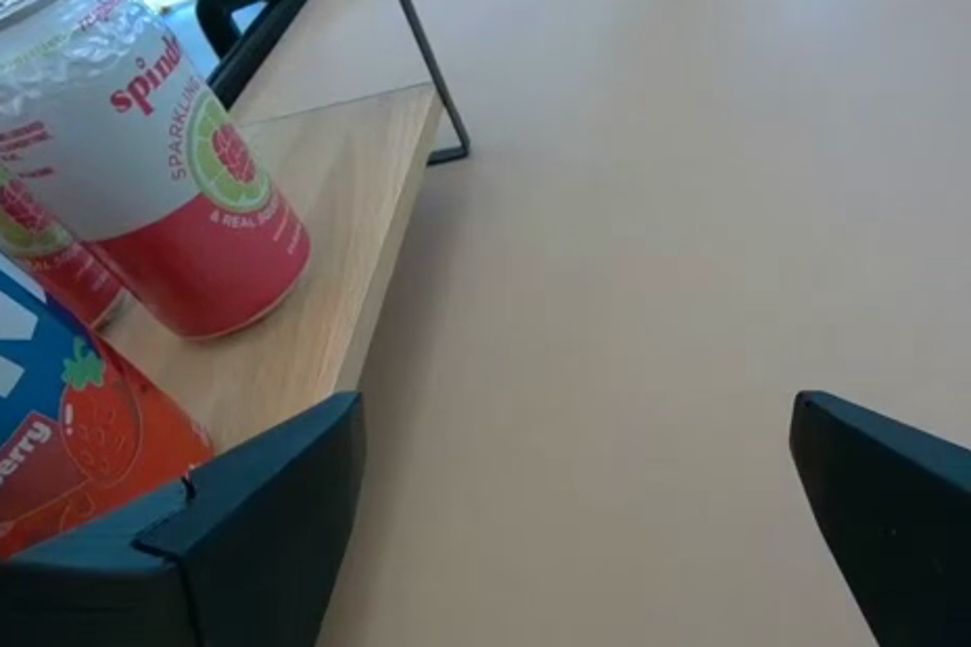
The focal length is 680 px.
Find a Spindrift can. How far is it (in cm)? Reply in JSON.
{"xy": [67, 78], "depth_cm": 18.5}
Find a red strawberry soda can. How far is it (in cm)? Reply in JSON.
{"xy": [13, 430], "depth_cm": 14.9}
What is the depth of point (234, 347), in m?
0.256
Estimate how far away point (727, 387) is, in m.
0.237
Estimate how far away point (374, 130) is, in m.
0.346
